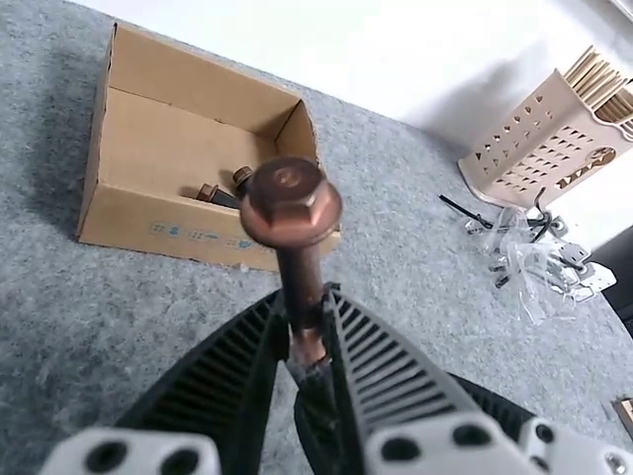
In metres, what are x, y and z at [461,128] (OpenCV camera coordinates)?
(0.208, -0.159, 0.649)

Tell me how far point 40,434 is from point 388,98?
1.675 feet

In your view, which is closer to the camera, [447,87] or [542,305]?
[542,305]

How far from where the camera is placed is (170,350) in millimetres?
233

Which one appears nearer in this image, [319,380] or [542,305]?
[319,380]

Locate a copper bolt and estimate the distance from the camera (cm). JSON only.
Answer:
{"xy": [293, 223], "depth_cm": 9.4}

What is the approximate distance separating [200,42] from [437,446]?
0.460 m

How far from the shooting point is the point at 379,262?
35.6 centimetres

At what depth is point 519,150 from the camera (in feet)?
1.756

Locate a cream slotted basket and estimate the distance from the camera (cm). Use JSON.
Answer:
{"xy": [554, 142], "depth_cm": 52.4}

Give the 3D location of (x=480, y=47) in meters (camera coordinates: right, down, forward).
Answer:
(0.197, -0.231, 0.545)

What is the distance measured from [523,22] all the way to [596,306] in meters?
0.336

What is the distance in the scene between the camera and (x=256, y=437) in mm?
95

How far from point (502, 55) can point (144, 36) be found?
444 millimetres

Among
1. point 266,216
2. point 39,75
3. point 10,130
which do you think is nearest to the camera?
point 266,216

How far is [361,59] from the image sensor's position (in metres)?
0.511

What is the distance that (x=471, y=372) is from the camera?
34.2cm

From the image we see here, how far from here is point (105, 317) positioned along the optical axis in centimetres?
22.6

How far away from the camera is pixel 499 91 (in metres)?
0.607
